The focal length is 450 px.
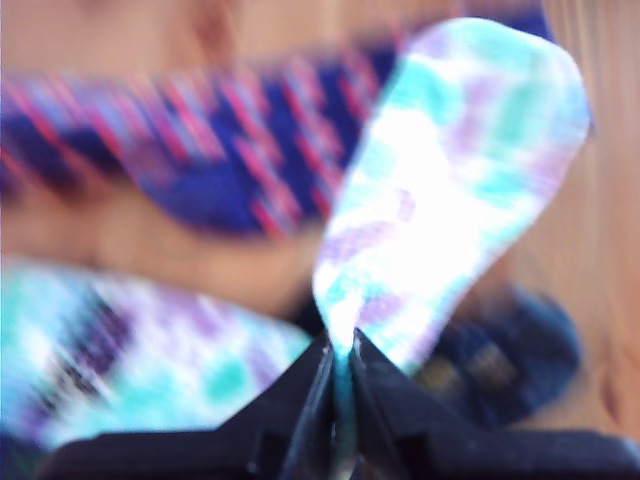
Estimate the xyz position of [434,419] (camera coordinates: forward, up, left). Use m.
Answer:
(0.082, -0.031, -0.019)

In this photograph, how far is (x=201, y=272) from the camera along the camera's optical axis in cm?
21.8

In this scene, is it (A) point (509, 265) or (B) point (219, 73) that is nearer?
(A) point (509, 265)

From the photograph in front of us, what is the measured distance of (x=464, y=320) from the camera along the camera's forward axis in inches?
7.93

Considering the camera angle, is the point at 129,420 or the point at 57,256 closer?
the point at 129,420

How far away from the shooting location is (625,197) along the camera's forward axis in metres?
0.210

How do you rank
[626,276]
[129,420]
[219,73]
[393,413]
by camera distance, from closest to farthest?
[393,413], [129,420], [626,276], [219,73]

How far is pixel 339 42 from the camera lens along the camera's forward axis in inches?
9.43

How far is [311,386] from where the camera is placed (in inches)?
3.75

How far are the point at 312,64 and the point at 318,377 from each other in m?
0.181

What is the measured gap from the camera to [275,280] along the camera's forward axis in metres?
0.215

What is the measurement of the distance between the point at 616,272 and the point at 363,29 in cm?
17.1

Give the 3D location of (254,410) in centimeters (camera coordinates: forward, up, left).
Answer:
(8.6, -3.1, 1.4)

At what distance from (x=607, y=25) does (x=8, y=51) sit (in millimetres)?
323

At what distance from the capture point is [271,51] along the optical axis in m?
0.241

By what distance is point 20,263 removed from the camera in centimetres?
22.6

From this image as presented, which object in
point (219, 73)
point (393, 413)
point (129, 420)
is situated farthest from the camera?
point (219, 73)

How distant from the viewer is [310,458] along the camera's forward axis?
0.293 feet

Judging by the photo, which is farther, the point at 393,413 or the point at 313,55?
the point at 313,55

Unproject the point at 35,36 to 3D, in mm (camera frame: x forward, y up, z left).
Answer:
(256, 119, 165)

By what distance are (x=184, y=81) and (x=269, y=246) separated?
10.2 cm

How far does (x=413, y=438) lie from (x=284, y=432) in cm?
2.4

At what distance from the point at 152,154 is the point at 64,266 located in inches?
2.77
